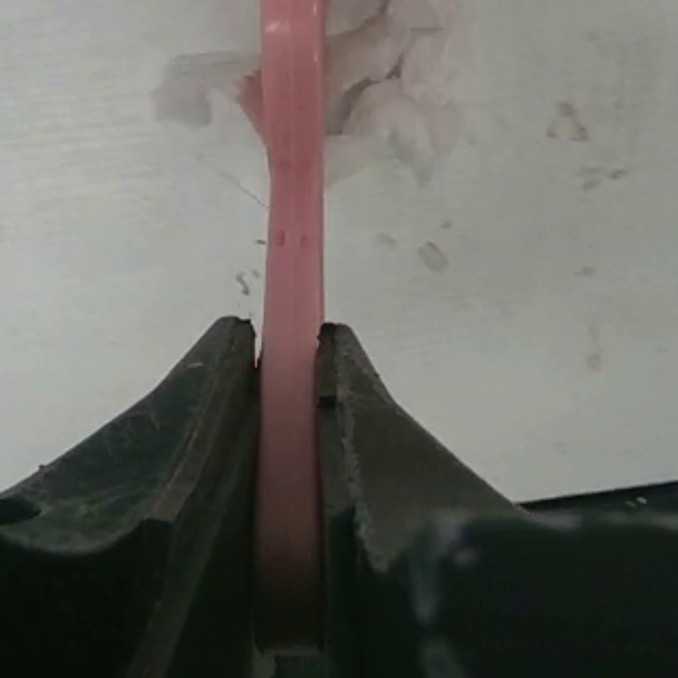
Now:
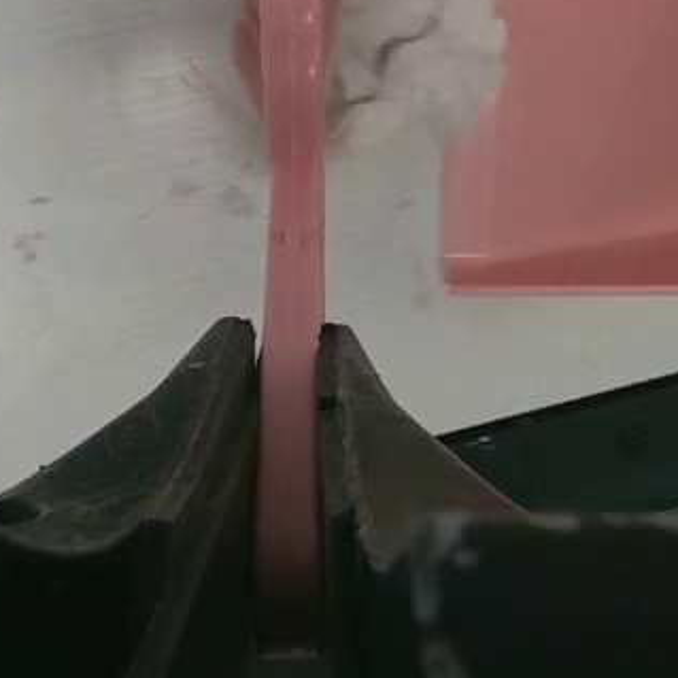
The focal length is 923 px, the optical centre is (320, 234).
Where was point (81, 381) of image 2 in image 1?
hidden
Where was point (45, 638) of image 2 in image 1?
on the gripper
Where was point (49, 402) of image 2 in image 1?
hidden
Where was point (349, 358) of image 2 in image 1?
on the gripper
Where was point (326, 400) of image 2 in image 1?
on the gripper
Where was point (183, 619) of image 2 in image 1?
on the gripper
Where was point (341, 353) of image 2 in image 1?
on the gripper
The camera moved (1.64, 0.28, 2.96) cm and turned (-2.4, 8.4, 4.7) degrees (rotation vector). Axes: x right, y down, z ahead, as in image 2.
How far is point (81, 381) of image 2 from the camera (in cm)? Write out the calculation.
Same point in image 1: hidden, so can't triangulate
Depth by eye ≈ 29.2 cm
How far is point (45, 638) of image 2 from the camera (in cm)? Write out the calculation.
Same point in image 1: it moves with the camera, so can't triangulate
Depth by eye ≈ 5.0 cm
